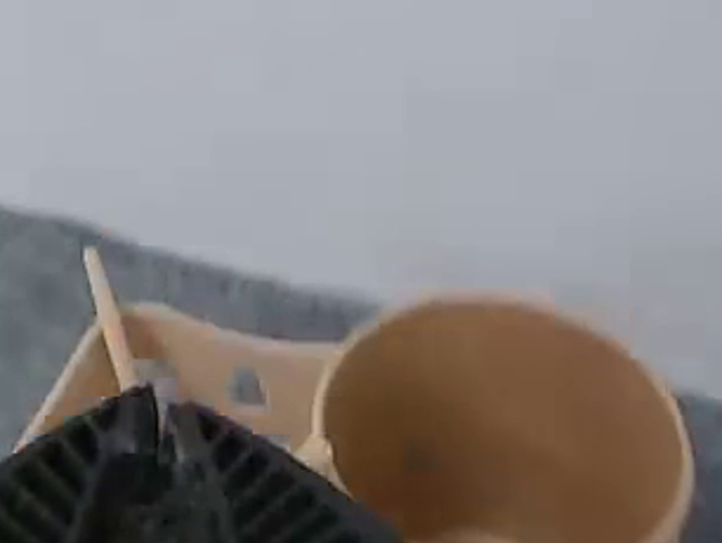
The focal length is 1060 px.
> What is the distance between the camera and the surface at (581, 138)?
a) 0.20 m
b) 0.92 m
c) 0.42 m
d) 1.97 m
c
> How far is the surface at (690, 168) from the surface at (343, 272)?
a) 0.17 m
b) 0.31 m
c) 0.55 m
d) 0.99 m
a
> Distance of the surface at (274, 216) from the lens?
a) 0.77 m
b) 0.51 m
b
> How far off is the surface at (343, 272) from whoever took this picture?
a) 0.20 m
b) 0.52 m
c) 0.84 m
d) 0.32 m
b
> Using depth, how far is the surface at (506, 279) from the surface at (409, 154)?
a) 0.04 m
b) 0.02 m
c) 0.07 m
d) 0.13 m
c
> Need to know the nearer one: the surface at (690, 168) or the surface at (506, 279).
a) the surface at (506, 279)
b) the surface at (690, 168)
b
> What depth would a depth sensor at the camera report for the surface at (171, 48)?
a) 0.47 m
b) 0.24 m
c) 0.91 m
a
> how far between the surface at (171, 48) and the surface at (274, 216)
a) 0.16 m
b) 0.10 m
c) 0.26 m
d) 0.06 m
b
